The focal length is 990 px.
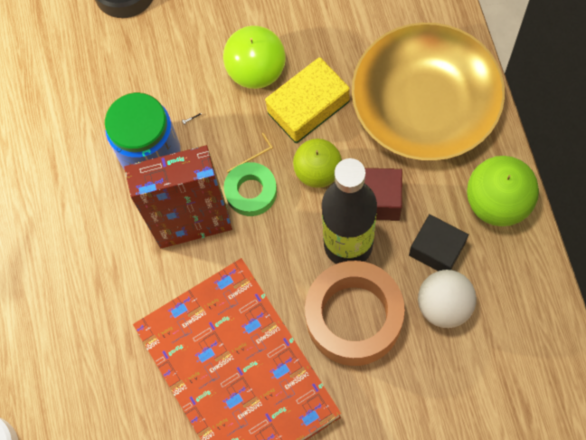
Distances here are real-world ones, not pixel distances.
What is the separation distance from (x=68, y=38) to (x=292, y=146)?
1.099 feet

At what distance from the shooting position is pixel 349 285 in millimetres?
1169

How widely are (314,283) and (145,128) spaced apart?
266 millimetres

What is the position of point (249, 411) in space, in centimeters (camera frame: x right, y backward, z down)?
(-4.9, -110.0, 21.4)

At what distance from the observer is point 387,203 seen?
1158 mm

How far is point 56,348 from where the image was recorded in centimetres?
117.0

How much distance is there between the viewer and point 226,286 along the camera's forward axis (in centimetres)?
114.8

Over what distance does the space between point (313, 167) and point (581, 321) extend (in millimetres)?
364

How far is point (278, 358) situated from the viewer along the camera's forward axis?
1118mm

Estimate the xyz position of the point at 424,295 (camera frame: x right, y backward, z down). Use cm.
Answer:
(14.9, -111.6, 8.6)

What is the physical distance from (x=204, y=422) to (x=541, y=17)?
103.6 cm

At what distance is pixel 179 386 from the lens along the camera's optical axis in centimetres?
111.3

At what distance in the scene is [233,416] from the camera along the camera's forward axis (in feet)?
3.60

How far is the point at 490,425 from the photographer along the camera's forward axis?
1.12 meters

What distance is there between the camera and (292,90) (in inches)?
48.09

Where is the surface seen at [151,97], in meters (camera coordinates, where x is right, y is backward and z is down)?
(-0.166, -1.161, -0.143)

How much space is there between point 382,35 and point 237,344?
42.9 centimetres

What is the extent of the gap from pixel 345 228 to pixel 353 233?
14 mm
